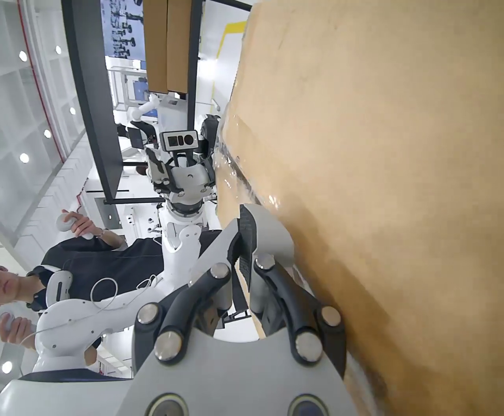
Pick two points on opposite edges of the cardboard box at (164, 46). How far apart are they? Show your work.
True size ≈ 11.8 cm
Endpoints: (145, 46), (188, 46)
Size in the image = 188 − 145 = 43 px
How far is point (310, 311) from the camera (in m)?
0.07
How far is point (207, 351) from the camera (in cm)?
5.6
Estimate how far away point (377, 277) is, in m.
0.07
